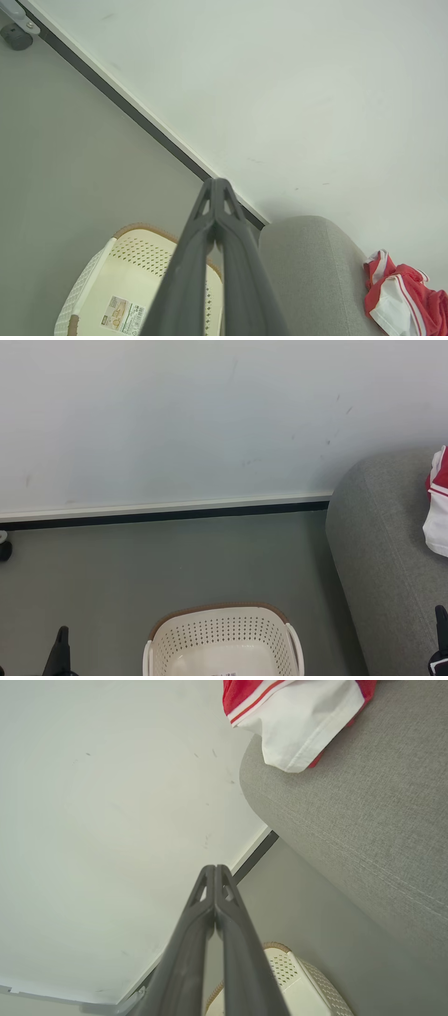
Operator: Estimate the distance between the camera and the clothing near (404, 294). Answer in a sentence.
Robot: Its depth is about 0.491 meters.
Operator: Distance of the point at (19, 42) from the lens? Tell me briefly.
Robot: About 0.496 meters from the camera.
Operator: What's the camera's distance to the point at (36, 324)? Answer in a sentence.
Robot: It's roughly 0.333 meters from the lens.
Operator: Between the point at (47, 67) and the point at (361, 163), which is at greater depth? Answer in a sentence.
Robot: The point at (361, 163) is further.
Operator: What's the distance to the point at (249, 136) from the camera position? Answer in a sentence.
Robot: The point at (249, 136) sits about 0.701 meters away.
Operator: The point at (31, 56): less than 0.2 meters from camera?
Robot: no
